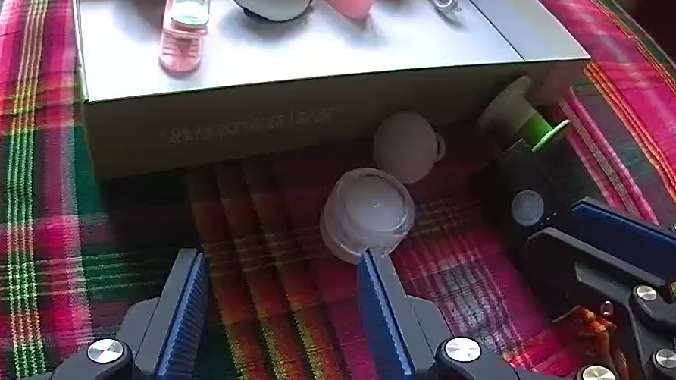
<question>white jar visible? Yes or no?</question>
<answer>yes</answer>
